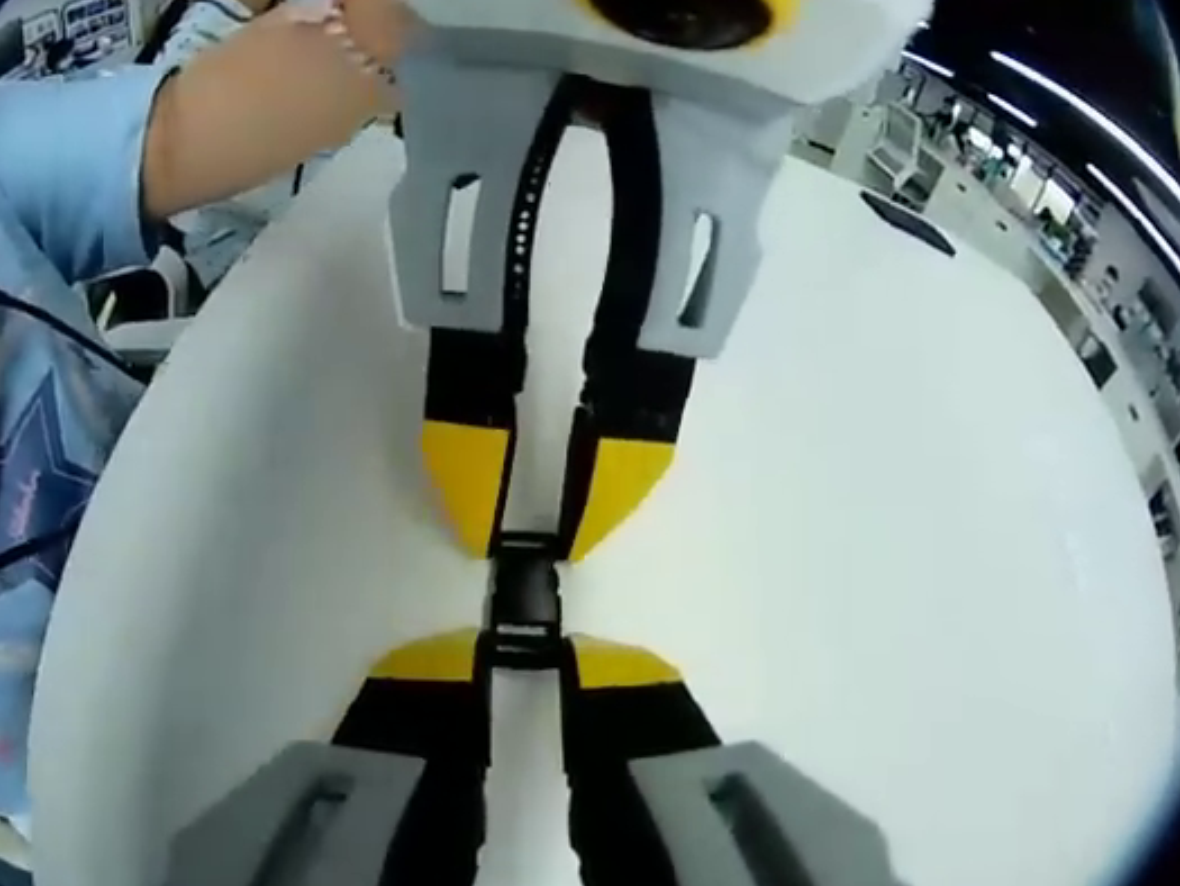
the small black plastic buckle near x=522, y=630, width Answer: Close to 1.9 centimeters.
